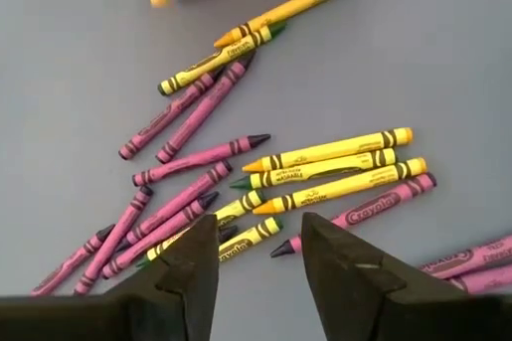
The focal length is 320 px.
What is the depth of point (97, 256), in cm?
20.7
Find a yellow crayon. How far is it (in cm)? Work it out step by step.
Position in the image: (379, 177)
Opposite edges: (254, 211), (425, 164)
Size in pixels = sqrt((425 - 254)**2 + (211 - 164)**2) = 177 px
True size ~ 9.2 cm
Distance from the camera = focal length * true size / size in pixels = 320 * 9.2 / 177 = 16.6 cm
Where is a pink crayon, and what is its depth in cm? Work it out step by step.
Position in the image: (235, 71)
Opposite edges: (160, 161), (251, 52)
Size in pixels = sqrt((251 - 160)**2 + (161 - 52)**2) = 142 px
True size ~ 9.0 cm
Distance from the camera = focal length * true size / size in pixels = 320 * 9.0 / 142 = 20.3 cm
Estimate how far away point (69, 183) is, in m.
0.231
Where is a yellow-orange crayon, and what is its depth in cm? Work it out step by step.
Position in the image: (267, 33)
Opposite edges: (159, 91), (284, 24)
Size in pixels = sqrt((284 - 159)**2 + (91 - 24)**2) = 142 px
True size ~ 9.0 cm
Distance from the camera = focal length * true size / size in pixels = 320 * 9.0 / 142 = 20.3 cm
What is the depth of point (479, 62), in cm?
16.8
